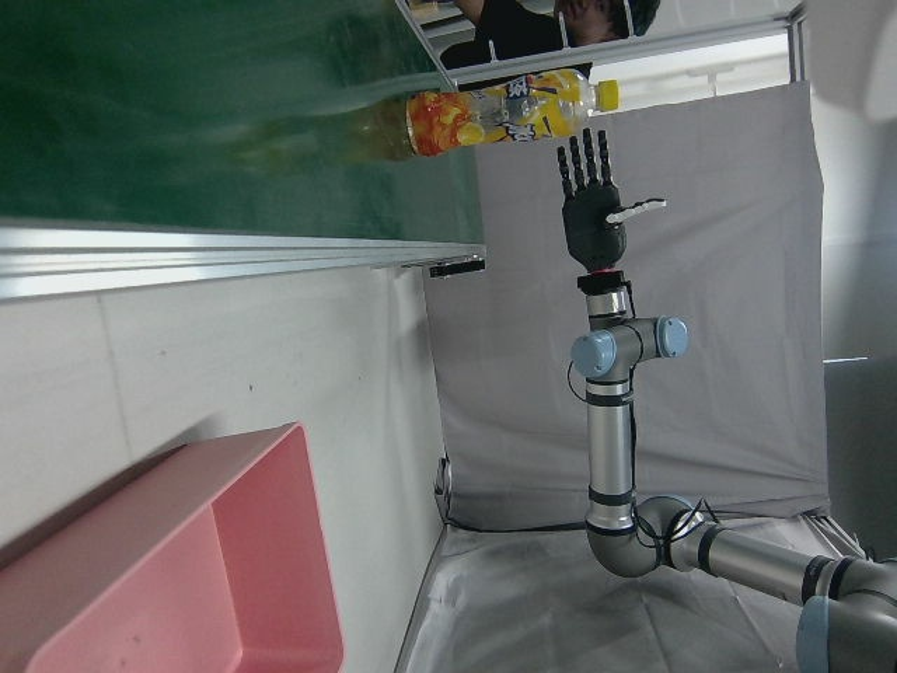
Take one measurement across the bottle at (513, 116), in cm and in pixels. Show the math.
Actual size ≈ 6.3 cm
Opposite edges: (509, 82), (517, 140)
Size in the image = √((517 - 509)² + (140 - 82)²) = 59 px
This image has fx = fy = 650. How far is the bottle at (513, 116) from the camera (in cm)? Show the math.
Distance = focal length × actual size / size in the image = 650 × 6.3 / 59 = 69.4 cm
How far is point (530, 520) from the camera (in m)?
1.632
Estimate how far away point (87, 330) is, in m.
0.468
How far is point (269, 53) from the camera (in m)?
0.340
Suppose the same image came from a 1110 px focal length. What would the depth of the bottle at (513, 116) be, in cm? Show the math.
Distance = focal length × actual size / size in the image = 1110 × 6.3 / 59 = 118.5 cm
